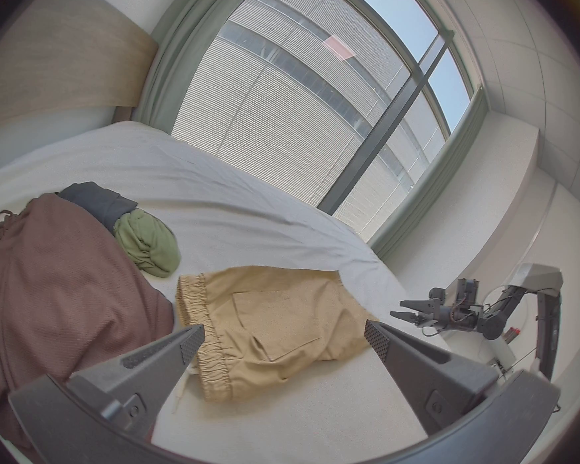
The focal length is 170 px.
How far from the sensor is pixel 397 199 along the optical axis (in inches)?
66.74

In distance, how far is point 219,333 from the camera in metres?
0.17

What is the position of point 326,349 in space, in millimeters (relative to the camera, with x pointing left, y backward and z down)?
(-63, -247, 194)

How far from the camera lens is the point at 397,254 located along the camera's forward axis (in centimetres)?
188.4

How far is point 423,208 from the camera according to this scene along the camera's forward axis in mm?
1672

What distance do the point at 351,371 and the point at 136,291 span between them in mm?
399

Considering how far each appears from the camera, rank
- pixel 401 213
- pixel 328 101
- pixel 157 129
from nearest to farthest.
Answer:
pixel 157 129 < pixel 328 101 < pixel 401 213

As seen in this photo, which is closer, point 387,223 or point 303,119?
point 303,119

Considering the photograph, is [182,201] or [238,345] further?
[182,201]

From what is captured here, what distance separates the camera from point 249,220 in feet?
1.74

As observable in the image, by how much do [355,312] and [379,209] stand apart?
1.62 meters

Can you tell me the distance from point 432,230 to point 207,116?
236.4 centimetres

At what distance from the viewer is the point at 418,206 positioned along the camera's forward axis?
165.0cm

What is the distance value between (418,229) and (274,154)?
179.4cm

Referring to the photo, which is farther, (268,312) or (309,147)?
(309,147)

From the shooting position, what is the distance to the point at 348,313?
0.35m

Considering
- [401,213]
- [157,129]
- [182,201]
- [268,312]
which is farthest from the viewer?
[401,213]

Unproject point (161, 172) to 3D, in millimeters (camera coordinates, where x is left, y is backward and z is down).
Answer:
(403, -444, -193)

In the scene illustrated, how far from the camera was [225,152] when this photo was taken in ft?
3.56

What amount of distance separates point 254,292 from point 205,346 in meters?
0.14

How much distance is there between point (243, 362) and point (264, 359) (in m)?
0.03

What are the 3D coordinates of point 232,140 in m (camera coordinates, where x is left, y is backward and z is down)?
(0.384, -1.053, -0.629)

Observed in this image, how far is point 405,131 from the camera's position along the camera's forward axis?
1.29 meters
